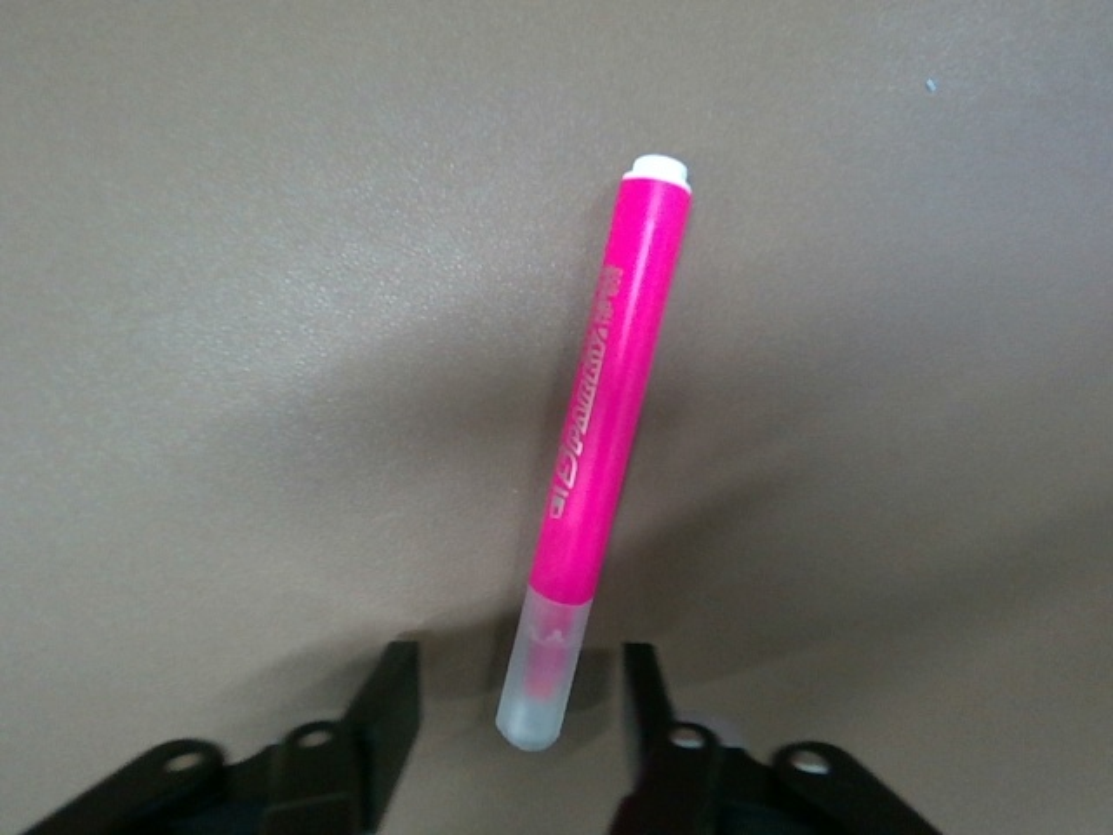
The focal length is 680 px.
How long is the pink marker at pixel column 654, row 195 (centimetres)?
12.1 centimetres.
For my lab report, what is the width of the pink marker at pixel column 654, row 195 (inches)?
0.5 inches.
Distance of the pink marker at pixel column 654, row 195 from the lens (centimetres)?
12.2 centimetres.
